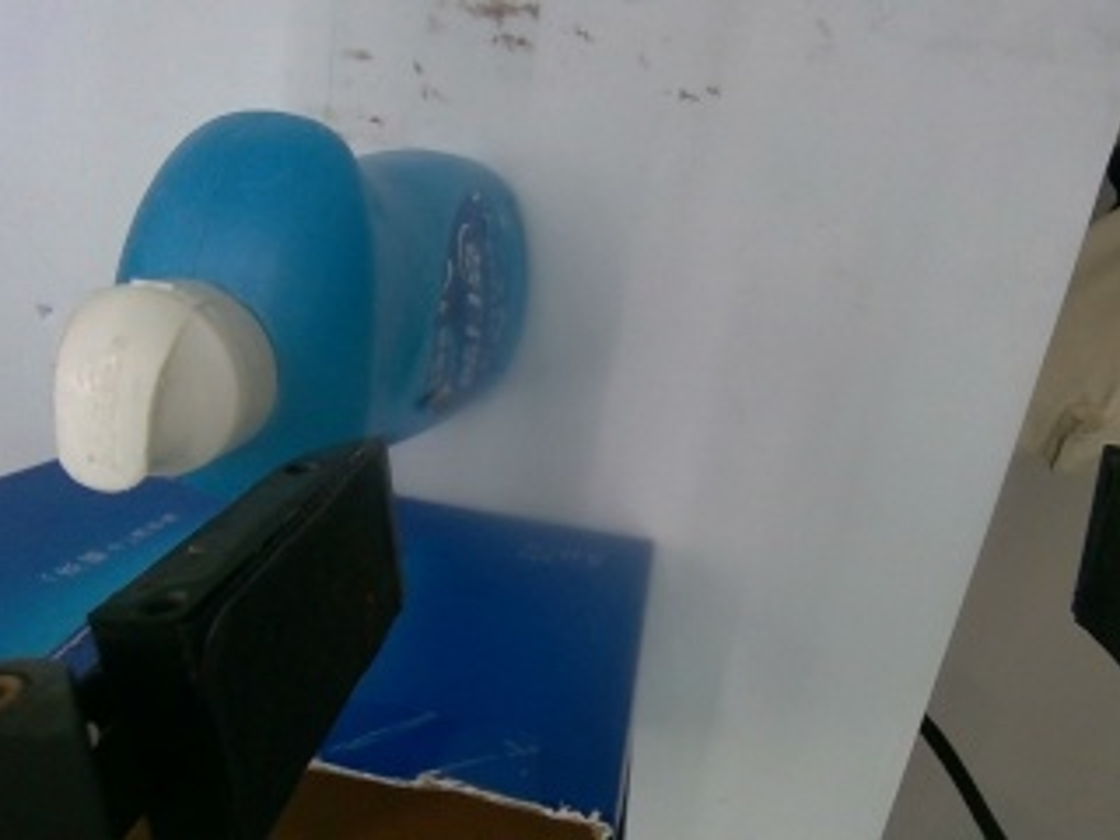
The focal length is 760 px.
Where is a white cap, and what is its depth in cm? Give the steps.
Location: (152, 386)
Opposite edges: (164, 281), (164, 474)
Apparent size = 474 - 281 = 193 px
True size ~ 3.5 cm
Depth = focal length * true size / apparent size = 760 * 3.5 / 193 = 13.8 cm
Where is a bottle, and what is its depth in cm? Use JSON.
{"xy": [372, 281], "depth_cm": 16.7}
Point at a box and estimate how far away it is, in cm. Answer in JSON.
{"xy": [495, 666], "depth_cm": 21.7}
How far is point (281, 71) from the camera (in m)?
0.290
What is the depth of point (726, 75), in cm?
29.0
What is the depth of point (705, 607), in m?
0.348
